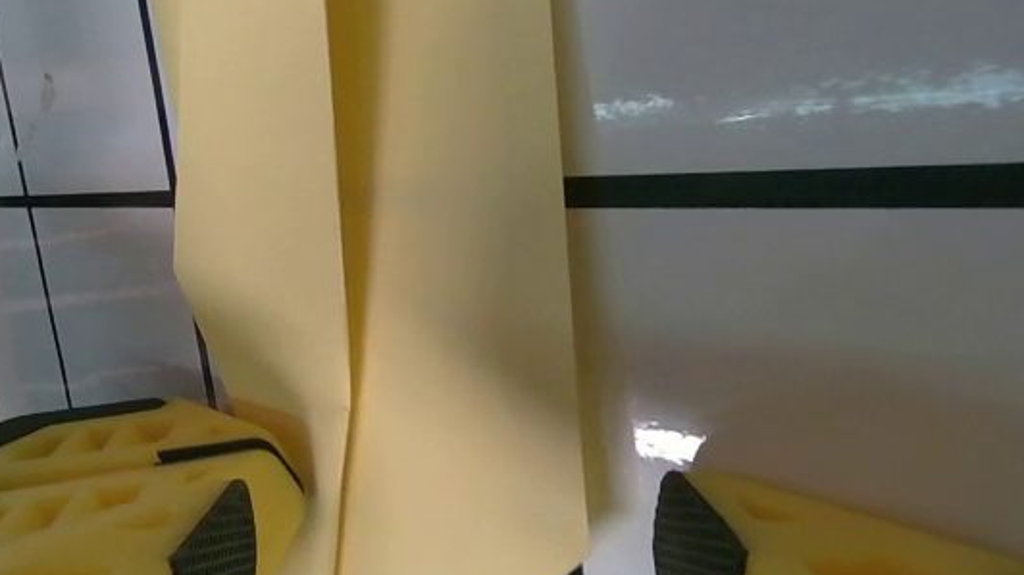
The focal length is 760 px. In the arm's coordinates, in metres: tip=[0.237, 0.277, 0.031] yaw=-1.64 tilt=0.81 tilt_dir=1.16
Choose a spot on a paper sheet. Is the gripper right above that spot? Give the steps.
Paper sheet: pixel (466, 520)
Spot straight below the gripper: (550, 458)
Error right in the picture ~ -0.016 m
Error up in the picture ~ -0.017 m
Picture right, in the arm's axes = (cos(yaw), sin(yaw)) = (cos(-1.64), sin(-1.64)) = (-0.069, -0.998)
Picture up, in the arm's axes = (-sin(yaw), cos(yaw)) = (0.998, -0.069)
Move = error right * picture right + error up * picture up = -0.016 * (-0.069, -0.998) + (-0.017) * (0.998, -0.069) = (-0.016, 0.017) m
Goal = tip + move = (0.237, 0.277) + (-0.016, 0.017) = (0.221, 0.294) m
Distance to move = sqrt((-0.016)**2 + 0.017**2) = 0.023 m
Lined up (within 0.02 m)? 0.023 >= 0.02, so no
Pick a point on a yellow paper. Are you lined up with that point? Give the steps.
Yellow paper: pixel (256, 235)
Spot straight below the gripper: (550, 458)
Error right in the picture ~ -0.058 m
Error up in the picture ~ 0.025 m
Picture right, in the arm's axes = (cos(yaw), sin(yaw)) = (cos(-1.64), sin(-1.64)) = (-0.069, -0.998)
Picture up, in the arm's axes = (-sin(yaw), cos(yaw)) = (0.998, -0.069)
Move = error right * picture right + error up * picture up = -0.058 * (-0.069, -0.998) + 0.025 * (0.998, -0.069) = (0.029, 0.056) m
Goal = tip + move = (0.237, 0.277) + (0.029, 0.056) = (0.266, 0.333) m
Distance to move = sqrt(0.029**2 + 0.056**2) = 0.063 m
Lined up (within 0.02 m)? 0.063 >= 0.02, so no
